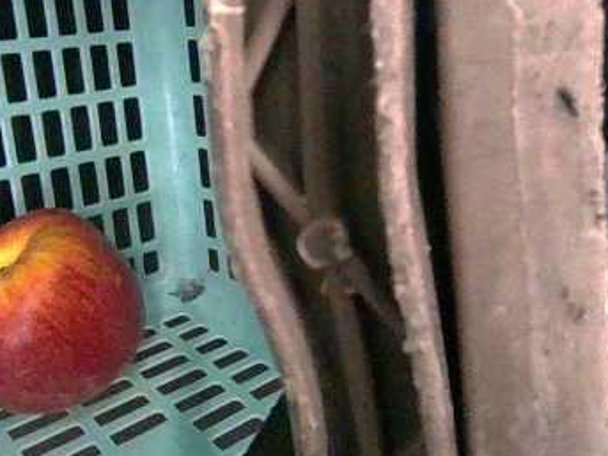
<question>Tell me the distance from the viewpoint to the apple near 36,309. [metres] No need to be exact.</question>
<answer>It's roughly 0.28 m from the lens.</answer>
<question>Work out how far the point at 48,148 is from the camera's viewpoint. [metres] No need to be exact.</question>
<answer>I'd say 0.32 m.</answer>
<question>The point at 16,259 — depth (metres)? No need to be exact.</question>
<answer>Around 0.28 m.</answer>
